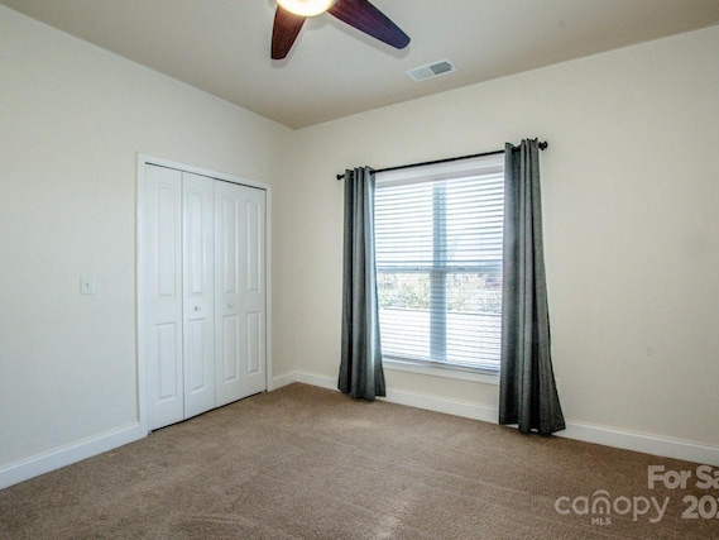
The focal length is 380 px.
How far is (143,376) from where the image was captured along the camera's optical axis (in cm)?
297

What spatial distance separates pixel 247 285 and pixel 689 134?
3.67 meters

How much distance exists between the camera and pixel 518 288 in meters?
2.85

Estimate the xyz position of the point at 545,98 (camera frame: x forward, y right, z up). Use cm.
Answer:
(288, 142, 131)

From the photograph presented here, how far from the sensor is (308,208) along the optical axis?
13.7 feet

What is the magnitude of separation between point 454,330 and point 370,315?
775mm

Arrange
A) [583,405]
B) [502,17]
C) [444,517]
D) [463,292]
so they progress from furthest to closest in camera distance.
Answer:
[463,292] → [583,405] → [502,17] → [444,517]

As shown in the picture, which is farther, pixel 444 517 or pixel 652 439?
pixel 652 439

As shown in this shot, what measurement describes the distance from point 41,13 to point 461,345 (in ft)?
12.0

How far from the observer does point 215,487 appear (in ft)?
7.38

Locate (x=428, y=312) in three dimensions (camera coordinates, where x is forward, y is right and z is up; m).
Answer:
(3.46, 0.63, -0.39)

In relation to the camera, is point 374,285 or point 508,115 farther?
point 374,285

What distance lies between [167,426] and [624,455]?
11.0 feet

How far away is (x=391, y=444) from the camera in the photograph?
9.02ft

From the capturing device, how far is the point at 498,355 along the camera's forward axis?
3.09m

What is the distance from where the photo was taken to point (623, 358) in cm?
261

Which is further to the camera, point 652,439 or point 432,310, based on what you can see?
point 432,310

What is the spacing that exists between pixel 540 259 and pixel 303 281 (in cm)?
241

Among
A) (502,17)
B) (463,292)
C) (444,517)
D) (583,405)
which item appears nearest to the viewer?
(444,517)

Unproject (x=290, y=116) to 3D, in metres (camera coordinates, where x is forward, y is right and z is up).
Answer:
(3.93, -0.70, 1.55)

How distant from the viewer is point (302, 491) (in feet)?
7.20

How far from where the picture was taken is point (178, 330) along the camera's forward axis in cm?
323

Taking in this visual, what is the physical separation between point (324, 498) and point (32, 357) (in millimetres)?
1980
